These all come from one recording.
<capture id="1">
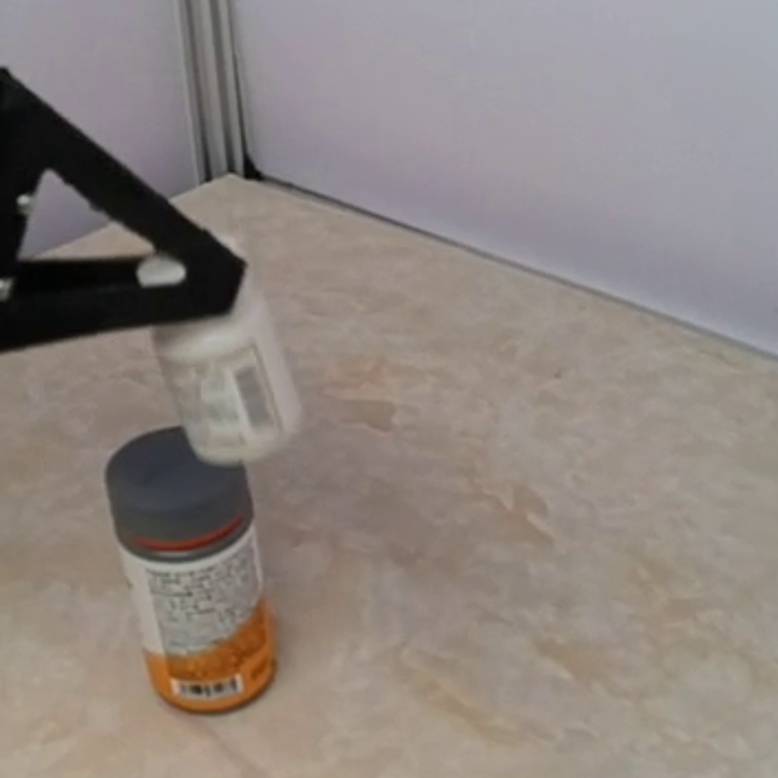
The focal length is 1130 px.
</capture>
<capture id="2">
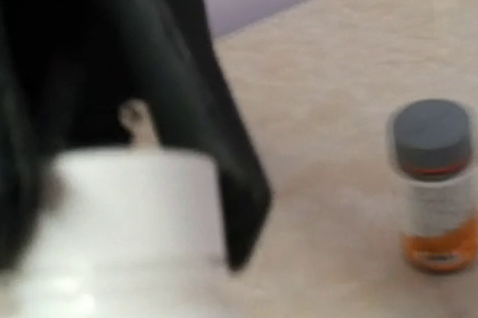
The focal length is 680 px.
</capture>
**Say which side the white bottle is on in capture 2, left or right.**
left

